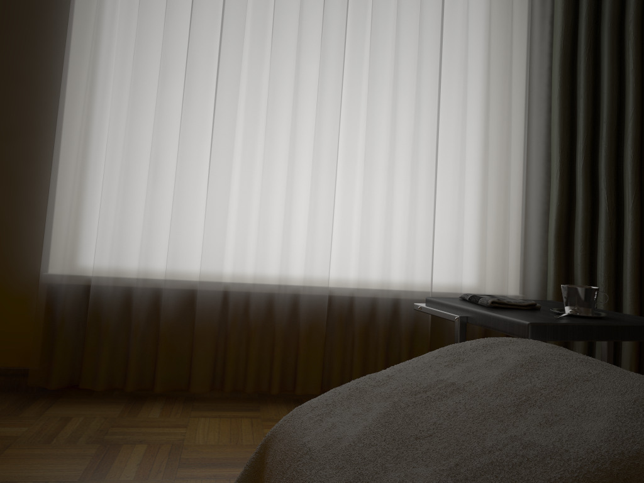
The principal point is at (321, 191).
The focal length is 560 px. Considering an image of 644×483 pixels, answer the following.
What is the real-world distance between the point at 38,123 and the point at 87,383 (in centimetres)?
108

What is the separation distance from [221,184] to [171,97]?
425 mm

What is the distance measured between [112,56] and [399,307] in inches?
64.0

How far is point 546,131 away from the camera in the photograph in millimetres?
2592

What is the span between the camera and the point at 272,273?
235 cm

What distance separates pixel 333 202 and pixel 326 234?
138 mm

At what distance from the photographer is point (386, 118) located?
2482mm

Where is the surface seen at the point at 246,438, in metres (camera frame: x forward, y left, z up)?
(1.88, 0.26, -0.83)

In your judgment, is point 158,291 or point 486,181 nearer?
point 158,291

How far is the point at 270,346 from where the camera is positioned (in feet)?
7.64

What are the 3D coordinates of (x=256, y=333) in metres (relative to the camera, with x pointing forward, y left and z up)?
(2.29, 0.27, -0.58)

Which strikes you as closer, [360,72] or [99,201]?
[99,201]

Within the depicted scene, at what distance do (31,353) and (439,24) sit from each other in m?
2.21

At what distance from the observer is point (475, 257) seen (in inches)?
98.2

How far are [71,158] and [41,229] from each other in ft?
1.07

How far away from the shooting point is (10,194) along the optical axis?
228 cm

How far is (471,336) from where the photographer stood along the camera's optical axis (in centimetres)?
247

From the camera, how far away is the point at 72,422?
1.92m

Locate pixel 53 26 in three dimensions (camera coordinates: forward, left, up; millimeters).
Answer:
(2354, 1139, 698)

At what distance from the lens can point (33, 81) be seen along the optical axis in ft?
7.63
